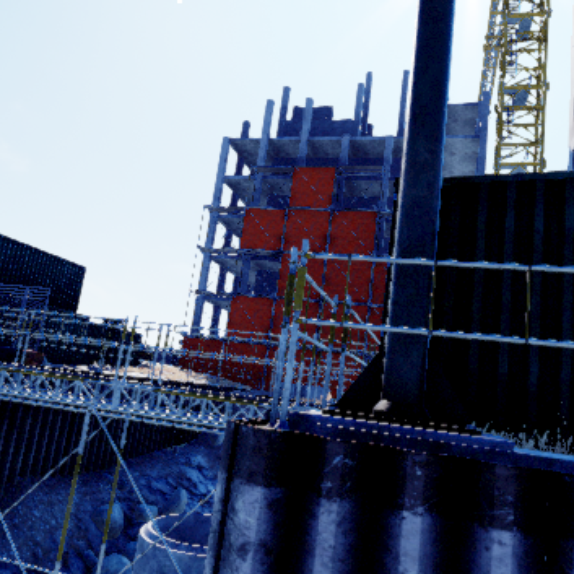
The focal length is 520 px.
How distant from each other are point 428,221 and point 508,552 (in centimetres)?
239

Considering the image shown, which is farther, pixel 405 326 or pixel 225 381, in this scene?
pixel 225 381

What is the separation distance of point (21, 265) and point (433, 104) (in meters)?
23.3

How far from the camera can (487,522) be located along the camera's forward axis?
2978mm

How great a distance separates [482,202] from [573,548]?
3220mm

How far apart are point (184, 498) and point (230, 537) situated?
2037 cm

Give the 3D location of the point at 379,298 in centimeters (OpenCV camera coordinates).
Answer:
(749, 92, 4168)

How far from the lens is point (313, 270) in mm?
43746

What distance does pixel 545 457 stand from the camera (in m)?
3.24

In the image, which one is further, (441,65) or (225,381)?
(225,381)

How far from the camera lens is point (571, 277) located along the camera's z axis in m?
4.62

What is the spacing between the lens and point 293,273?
410 centimetres

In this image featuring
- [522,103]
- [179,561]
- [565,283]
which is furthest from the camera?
[522,103]

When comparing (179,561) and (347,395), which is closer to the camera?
(347,395)

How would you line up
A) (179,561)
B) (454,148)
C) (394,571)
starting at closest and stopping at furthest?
(394,571) < (179,561) < (454,148)

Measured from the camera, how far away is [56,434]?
62.5 feet

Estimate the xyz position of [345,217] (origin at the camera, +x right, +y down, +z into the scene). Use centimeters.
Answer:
(501, -592, 4400)

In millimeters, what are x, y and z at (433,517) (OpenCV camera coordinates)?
(876, 1377, 3090)

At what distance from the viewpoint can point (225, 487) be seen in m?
3.63

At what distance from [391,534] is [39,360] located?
17.1m

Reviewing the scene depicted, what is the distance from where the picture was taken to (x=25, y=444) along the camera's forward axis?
58.6 ft

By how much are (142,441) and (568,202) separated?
76.7 ft

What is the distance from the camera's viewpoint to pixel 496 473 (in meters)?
2.99
